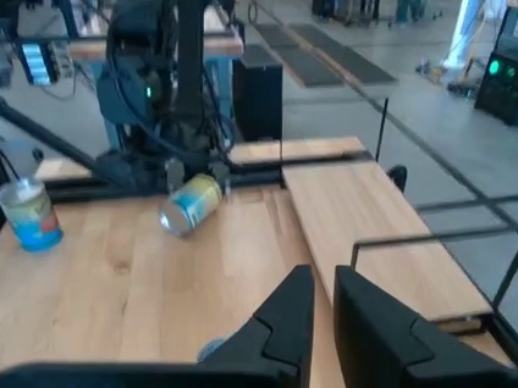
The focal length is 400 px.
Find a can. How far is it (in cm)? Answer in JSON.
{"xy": [22, 197], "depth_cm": 59.8}
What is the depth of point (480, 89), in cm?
360.0
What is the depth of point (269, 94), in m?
2.596
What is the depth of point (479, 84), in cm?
394.1
